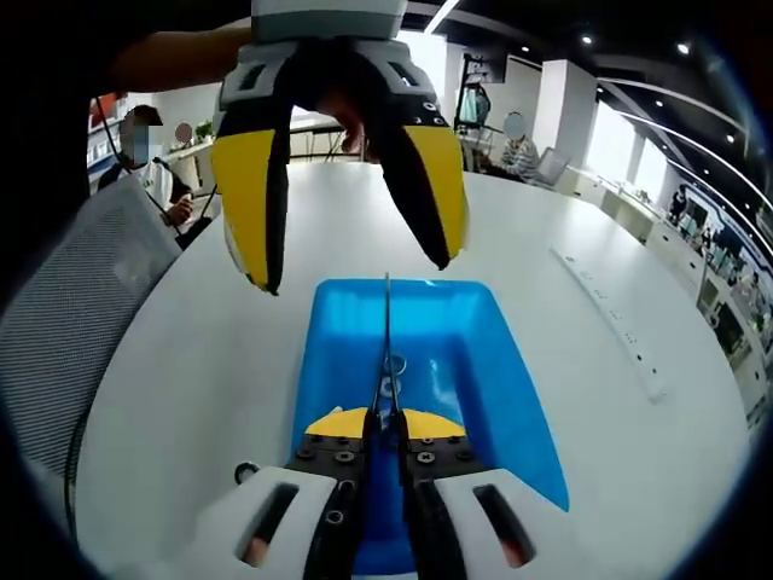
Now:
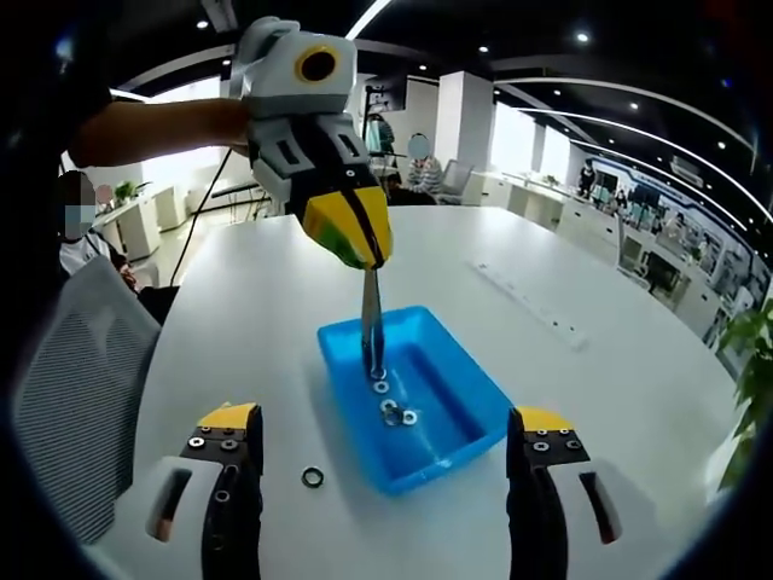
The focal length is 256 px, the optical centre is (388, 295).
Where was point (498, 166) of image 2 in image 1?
[593, 168]
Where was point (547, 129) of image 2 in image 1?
[646, 142]
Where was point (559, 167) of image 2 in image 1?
[653, 185]
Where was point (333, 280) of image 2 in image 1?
[386, 233]
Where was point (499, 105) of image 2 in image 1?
[601, 104]
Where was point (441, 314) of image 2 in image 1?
[509, 304]
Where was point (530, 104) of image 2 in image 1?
[632, 110]
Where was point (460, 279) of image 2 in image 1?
[542, 267]
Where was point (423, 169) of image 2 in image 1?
[518, 151]
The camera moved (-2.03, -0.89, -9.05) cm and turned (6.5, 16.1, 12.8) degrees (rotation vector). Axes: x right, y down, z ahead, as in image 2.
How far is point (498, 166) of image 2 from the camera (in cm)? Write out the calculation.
Same point in image 1: (593, 168)
Lens distortion: too large to triangulate
Depth ≈ 403.6 cm
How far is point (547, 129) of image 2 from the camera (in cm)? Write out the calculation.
Same point in image 1: (646, 142)
Lens distortion: too large to triangulate
Depth ≈ 391.4 cm
